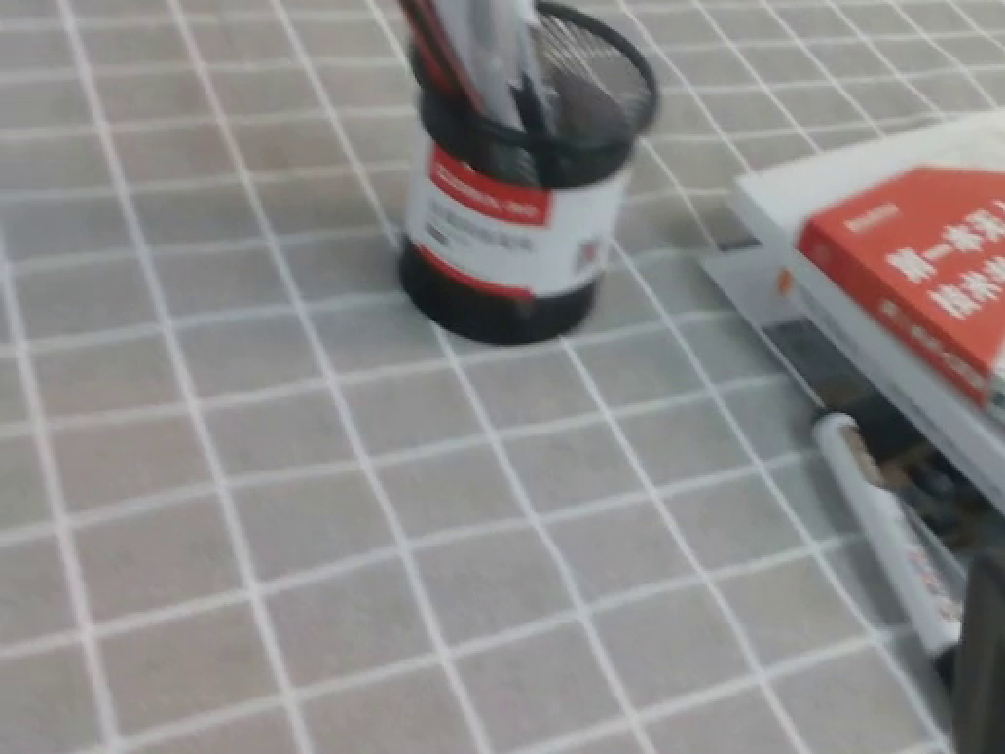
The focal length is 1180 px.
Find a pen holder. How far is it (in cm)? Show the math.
Position in the image: (513, 209)
Edge pixels: (463, 336), (569, 8)
Apparent span = sqrt((569 - 463)**2 + (336 - 8)**2) = 345 px
Actual span ~ 13.5 cm
Distance from the camera = focal length * actual span / apparent span = 1180 * 13.5 / 345 = 46.2 cm
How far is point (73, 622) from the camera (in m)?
0.354
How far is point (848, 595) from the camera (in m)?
0.422
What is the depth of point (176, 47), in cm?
55.3
